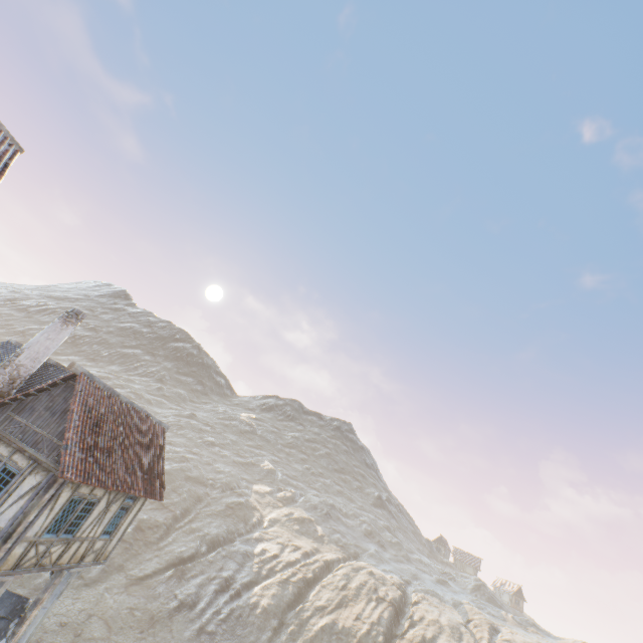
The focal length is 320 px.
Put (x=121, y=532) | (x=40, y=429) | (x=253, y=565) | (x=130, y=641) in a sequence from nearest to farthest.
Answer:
(x=40, y=429), (x=121, y=532), (x=130, y=641), (x=253, y=565)

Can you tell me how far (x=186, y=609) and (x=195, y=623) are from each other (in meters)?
1.41

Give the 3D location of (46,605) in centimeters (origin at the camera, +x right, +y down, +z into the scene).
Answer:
(-1060, 1095, 1240)

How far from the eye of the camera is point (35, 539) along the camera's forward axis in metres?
10.5

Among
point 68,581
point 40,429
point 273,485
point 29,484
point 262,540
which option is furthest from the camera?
point 273,485

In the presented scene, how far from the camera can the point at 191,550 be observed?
34594mm

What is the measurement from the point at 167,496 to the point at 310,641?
23729 millimetres

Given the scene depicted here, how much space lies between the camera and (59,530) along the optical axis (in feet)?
37.2

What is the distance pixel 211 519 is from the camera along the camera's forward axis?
136ft

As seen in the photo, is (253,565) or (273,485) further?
(273,485)

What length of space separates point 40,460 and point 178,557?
3005 centimetres

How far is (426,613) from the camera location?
122 feet

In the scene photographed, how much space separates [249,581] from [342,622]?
10126 millimetres

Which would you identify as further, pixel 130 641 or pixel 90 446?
pixel 130 641

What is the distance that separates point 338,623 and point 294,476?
4276cm

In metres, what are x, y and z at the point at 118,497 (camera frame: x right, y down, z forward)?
(-8.65, 7.50, 13.67)

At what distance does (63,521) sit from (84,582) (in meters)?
23.4

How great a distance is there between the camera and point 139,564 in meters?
30.6

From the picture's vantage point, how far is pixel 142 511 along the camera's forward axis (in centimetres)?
3700

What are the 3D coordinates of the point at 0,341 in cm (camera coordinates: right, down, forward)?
(-7950, 485, 7962)

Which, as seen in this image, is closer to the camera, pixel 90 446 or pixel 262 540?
pixel 90 446

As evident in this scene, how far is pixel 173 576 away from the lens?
30234 mm

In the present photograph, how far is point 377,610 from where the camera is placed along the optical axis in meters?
35.0
